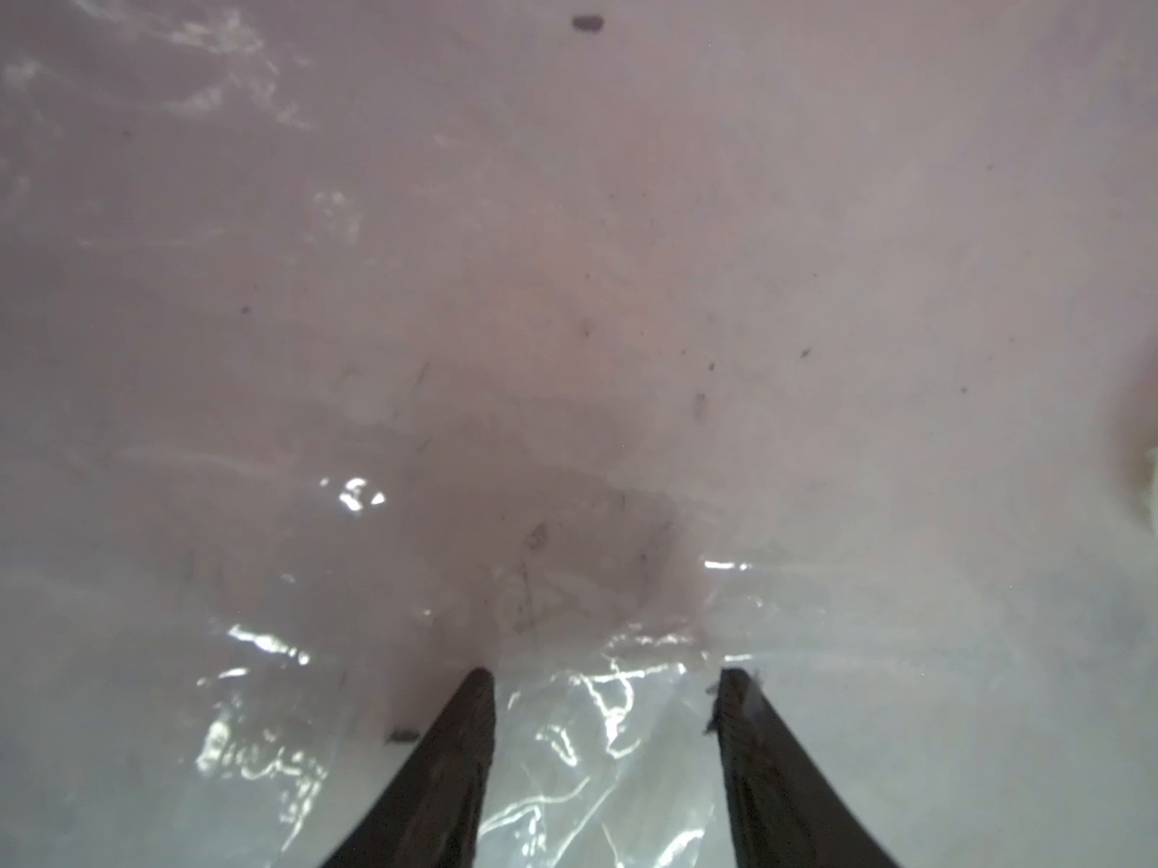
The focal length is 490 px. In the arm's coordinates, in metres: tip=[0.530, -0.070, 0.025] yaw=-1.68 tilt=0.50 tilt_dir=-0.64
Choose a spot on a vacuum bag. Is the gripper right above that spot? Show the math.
Vacuum bag: at (552, 757)
Where the gripper would land: (592, 681)
Error right in the picture ≈ -0.009 m
Error up in the picture ≈ -0.014 m
Picture right, in the arm's axes = (cos(yaw), sin(yaw)) = (cos(-1.68), sin(-1.68)) = (-0.109, -0.994)
Picture up, in the arm's axes = (-sin(yaw), cos(yaw)) = (0.994, -0.109)
Move = error right × picture right + error up × picture up = -0.009 × (-0.109, -0.994) + (-0.014) × (0.994, -0.109) = (-0.013, 0.010) m
New position = tip + move = (0.530, -0.070) + (-0.013, 0.010) = (0.517, -0.060) m
Length of the move = √((-0.013)² + 0.010²) = 0.016 m
Lined up (within 0.02 m)? 0.016 < 0.02, so yes
